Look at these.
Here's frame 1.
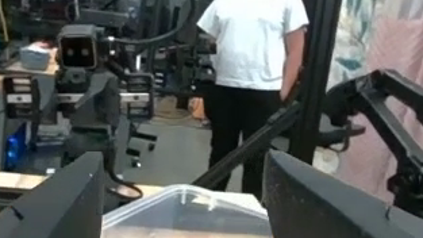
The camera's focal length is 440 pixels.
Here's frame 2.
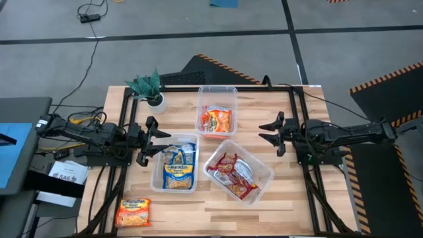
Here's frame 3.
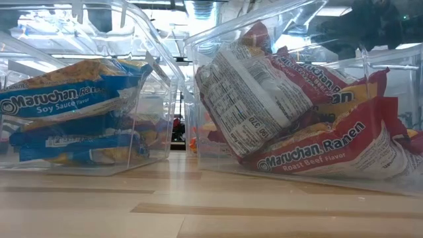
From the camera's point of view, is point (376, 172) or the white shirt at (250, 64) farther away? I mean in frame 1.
point (376, 172)

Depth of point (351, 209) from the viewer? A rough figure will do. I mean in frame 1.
~8 centimeters

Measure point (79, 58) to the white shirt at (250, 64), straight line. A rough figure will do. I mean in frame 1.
~176 centimeters

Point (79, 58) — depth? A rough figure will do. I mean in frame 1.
~53 centimeters

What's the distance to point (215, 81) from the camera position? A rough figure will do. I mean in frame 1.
~234 centimeters

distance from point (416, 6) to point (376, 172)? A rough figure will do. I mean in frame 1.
~117 centimeters

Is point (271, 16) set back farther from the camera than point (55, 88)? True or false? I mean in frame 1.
true

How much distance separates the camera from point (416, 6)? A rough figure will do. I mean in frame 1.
~319 centimeters

